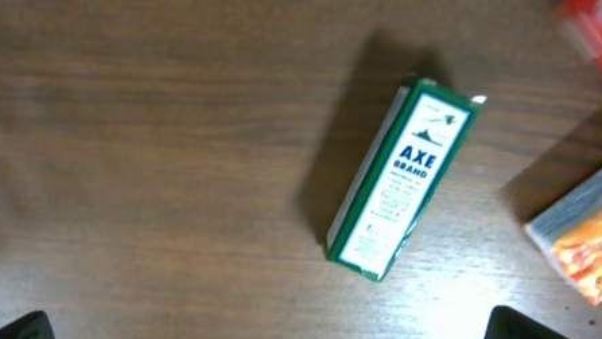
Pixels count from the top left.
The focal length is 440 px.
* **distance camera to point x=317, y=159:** 9 inches
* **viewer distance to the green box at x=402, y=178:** 8 inches
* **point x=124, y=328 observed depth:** 9 inches
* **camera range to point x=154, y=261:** 9 inches
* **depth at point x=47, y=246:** 8 inches
